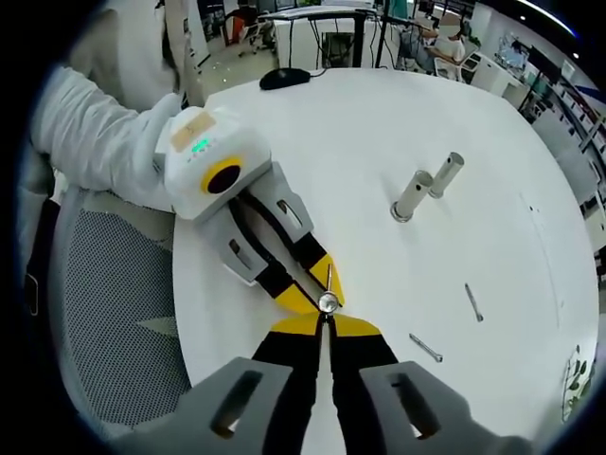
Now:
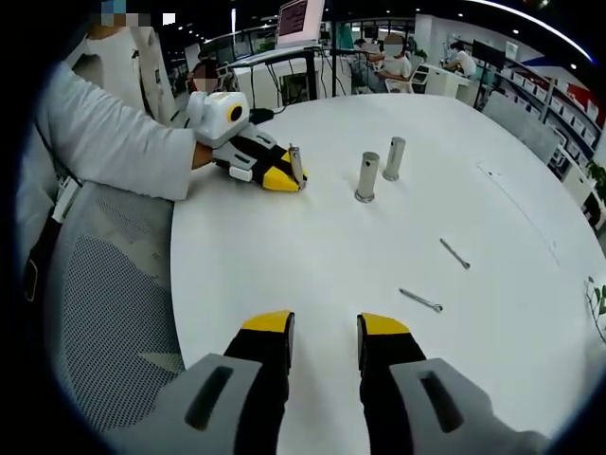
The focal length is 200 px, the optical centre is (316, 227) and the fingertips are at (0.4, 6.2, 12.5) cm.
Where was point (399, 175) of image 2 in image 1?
[443, 193]
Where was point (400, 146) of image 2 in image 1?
[456, 166]
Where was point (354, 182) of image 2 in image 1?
[393, 192]
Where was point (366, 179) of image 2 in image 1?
[410, 201]
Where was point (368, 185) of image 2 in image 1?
[410, 206]
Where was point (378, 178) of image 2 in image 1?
[422, 201]
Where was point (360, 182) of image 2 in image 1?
[401, 199]
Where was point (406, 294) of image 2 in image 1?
[414, 339]
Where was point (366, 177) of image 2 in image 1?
[411, 199]
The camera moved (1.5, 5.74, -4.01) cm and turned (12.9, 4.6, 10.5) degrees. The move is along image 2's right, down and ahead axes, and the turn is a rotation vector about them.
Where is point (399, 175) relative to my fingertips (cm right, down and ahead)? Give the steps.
Match in image 1: (443, 193)
Lens distortion: too large to triangulate
Depth by eye ≈ 28.3 cm
Right of the camera ≈ 12.7 cm
Down from the camera ≈ -8.0 cm
From the fingertips = (right, down, depth) − fingertips = (12.7, -8.0, 28.3) − (0.4, 6.2, 12.5) = (12.3, -14.2, 15.8) cm
Would closing now pinch that exact spot? no
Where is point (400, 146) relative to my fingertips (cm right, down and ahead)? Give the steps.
Match in image 1: (456, 166)
Lens distortion: too large to triangulate
Depth by eye ≈ 23.3 cm
Right of the camera ≈ 11.0 cm
Down from the camera ≈ -10.8 cm
From the fingertips = (right, down, depth) − fingertips = (11.0, -10.8, 23.3) − (0.4, 6.2, 12.5) = (10.6, -17.0, 10.8) cm
Would closing now pinch that exact spot? no
